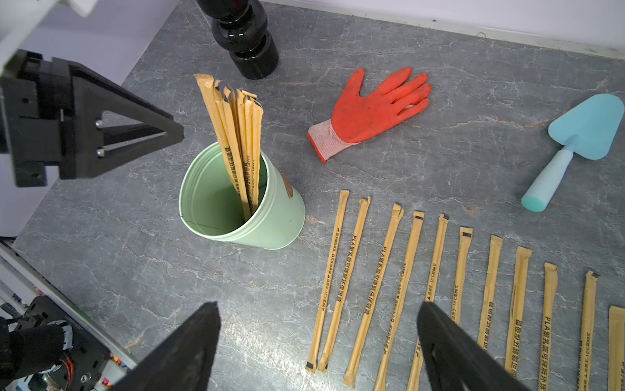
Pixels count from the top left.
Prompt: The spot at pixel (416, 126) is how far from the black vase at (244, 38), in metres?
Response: roughly 0.325 m

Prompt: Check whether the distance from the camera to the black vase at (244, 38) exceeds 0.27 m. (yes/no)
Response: yes

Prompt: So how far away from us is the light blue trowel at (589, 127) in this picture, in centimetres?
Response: roughly 31.6 cm

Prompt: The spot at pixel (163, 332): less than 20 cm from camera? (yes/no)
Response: no

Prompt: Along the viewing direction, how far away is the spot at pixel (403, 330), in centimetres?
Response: roughly 31.4 cm

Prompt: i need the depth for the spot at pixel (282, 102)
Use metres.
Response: roughly 0.452 m

